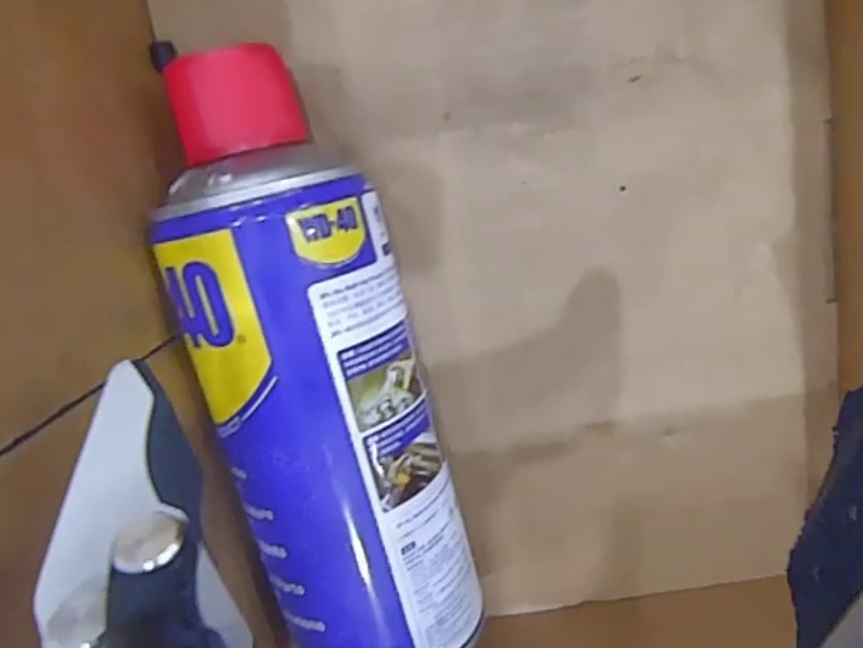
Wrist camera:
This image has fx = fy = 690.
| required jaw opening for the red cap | 3 cm |
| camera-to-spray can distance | 17 cm |
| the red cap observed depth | 18 cm |
